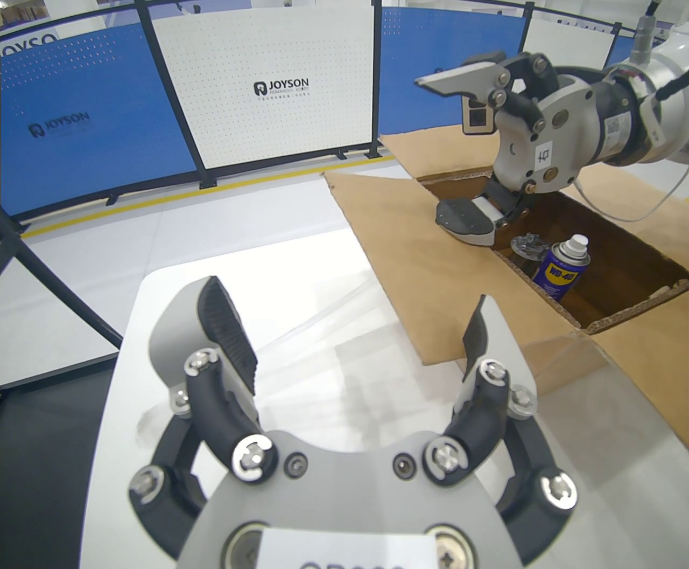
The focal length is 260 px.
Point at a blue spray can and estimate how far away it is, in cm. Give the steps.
Location: (562, 270)
Opposite edges: (548, 251), (579, 275)
Size in pixels = sqrt((579 - 548)**2 + (275 - 251)**2) = 39 px
Physical size ~ 4.5 cm
Depth = focal length * physical size / size in pixels = 260 * 4.5 / 39 = 30.0 cm
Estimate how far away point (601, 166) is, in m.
0.34
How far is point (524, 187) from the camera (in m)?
0.19
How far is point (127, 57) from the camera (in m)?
1.41
